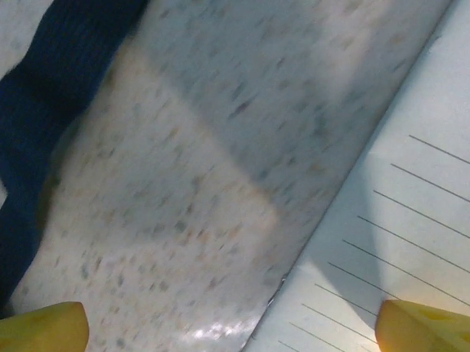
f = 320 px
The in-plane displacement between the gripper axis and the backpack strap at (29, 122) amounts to 6.4 centimetres to the left and 4.9 centimetres up.
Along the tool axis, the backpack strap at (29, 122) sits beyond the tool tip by 3.2 centimetres.
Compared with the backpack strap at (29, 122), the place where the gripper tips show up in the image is lower.
